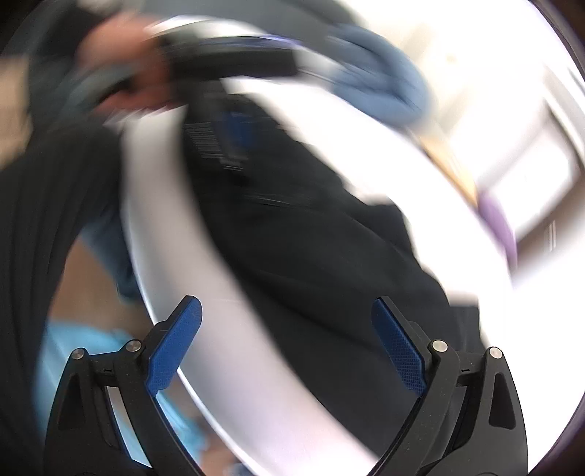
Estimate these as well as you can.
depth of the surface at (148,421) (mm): 41
